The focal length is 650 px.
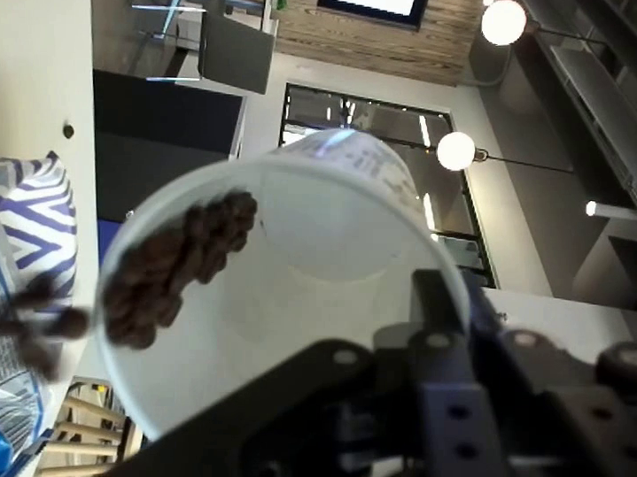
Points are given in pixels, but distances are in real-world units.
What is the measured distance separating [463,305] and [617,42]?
3.563 m

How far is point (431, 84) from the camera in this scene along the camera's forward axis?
181.26 inches

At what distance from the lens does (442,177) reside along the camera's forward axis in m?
4.104

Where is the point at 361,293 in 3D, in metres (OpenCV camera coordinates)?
(0.015, 0.020, 0.235)

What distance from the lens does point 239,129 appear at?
7.035ft

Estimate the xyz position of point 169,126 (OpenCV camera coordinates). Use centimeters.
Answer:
(-47.9, -36.2, 209.8)

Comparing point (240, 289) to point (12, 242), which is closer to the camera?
point (240, 289)

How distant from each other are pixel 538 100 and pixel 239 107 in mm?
2162

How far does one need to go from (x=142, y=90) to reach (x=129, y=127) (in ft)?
0.721

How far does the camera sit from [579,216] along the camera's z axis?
340.1 cm

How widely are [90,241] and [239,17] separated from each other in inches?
134.00

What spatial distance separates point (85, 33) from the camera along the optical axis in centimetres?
39.8

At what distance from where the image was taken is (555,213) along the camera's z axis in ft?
11.913

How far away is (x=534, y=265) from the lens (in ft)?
11.865

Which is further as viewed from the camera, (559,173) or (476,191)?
(476,191)

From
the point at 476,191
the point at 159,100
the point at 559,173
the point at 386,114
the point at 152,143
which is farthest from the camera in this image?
the point at 386,114

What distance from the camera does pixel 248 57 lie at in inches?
130.46

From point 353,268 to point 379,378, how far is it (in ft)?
0.381

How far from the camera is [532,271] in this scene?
359.6 centimetres

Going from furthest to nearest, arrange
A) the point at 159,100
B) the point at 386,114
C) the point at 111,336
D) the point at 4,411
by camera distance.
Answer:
1. the point at 386,114
2. the point at 159,100
3. the point at 4,411
4. the point at 111,336

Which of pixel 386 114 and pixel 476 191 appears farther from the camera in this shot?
pixel 386 114

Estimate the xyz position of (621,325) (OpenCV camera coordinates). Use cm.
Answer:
(147.4, 42.3, 315.4)

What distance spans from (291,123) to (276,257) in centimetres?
411.5
